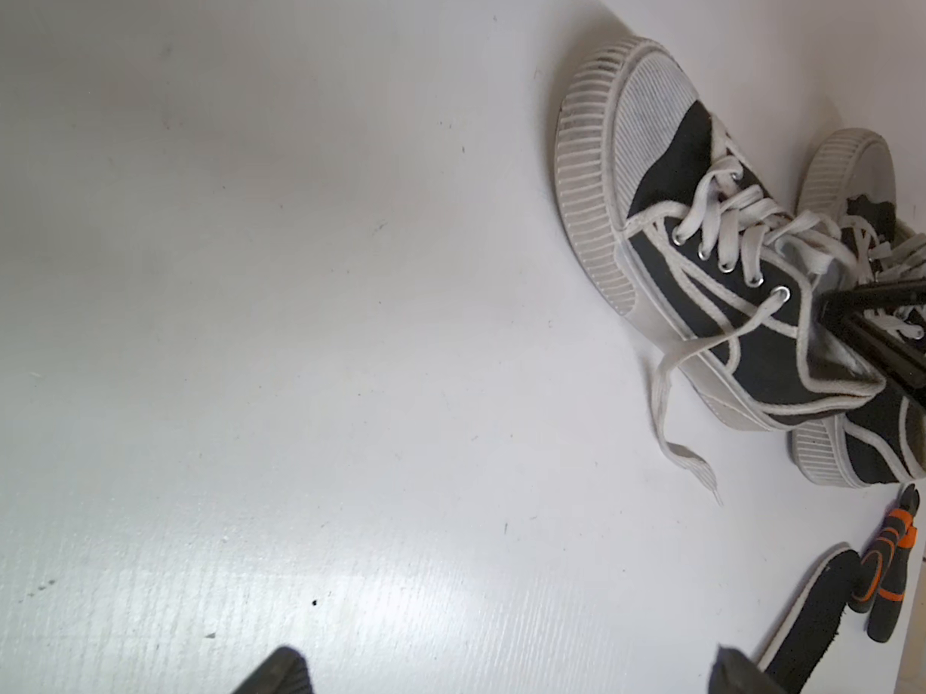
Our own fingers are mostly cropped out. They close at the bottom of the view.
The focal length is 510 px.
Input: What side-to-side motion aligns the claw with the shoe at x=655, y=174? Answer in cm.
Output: 6.9 cm right
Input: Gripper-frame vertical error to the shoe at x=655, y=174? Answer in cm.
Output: 6.5 cm up
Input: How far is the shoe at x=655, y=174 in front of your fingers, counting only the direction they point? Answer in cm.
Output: Around 19.1 cm
